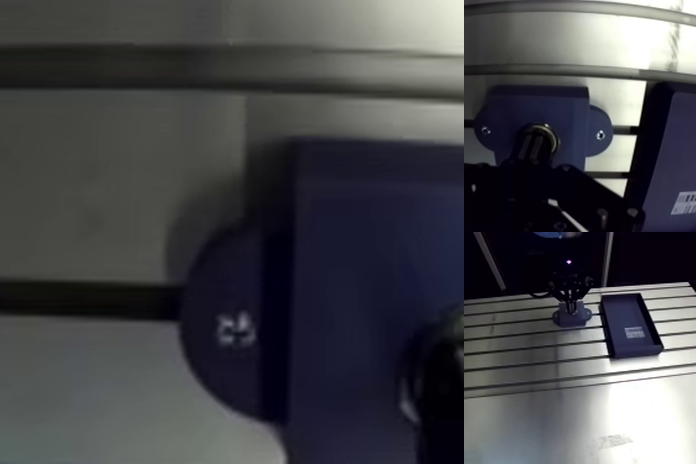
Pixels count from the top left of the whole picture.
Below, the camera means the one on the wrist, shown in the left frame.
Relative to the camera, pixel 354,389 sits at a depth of 177 millimetres.
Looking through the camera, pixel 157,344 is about 206 millimetres away.
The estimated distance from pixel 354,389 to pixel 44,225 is 71 millimetres.
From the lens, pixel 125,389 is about 211 millimetres away.
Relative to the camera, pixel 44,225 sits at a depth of 197 millimetres.
